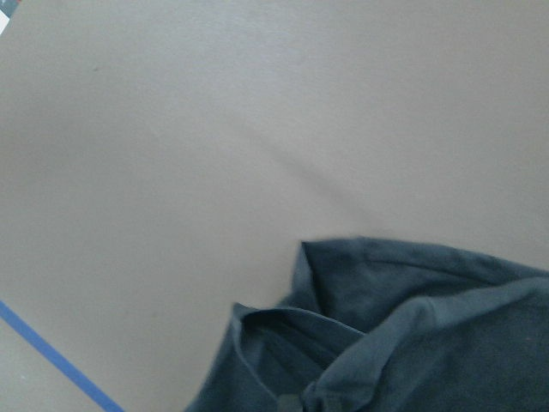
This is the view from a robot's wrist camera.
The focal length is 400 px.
The camera is separated from the point at (139, 84) by 27.5 cm.
Subtracting the depth of the point at (405, 396) from that of the point at (100, 45) gives 6.4 cm.
The picture puts the point at (214, 225) at a depth of 26.4 cm.
The vector from the point at (221, 44) to the point at (100, 45) has a length of 8.8 cm.
The point at (221, 44) sits 26.6 cm from the camera.
A string stretched from the point at (405, 396) to the point at (139, 84) would measure 25.7 cm.
The point at (103, 193) appears at a camera distance of 27.5 cm.
The range from the camera to the point at (470, 206) is 24.2 cm.
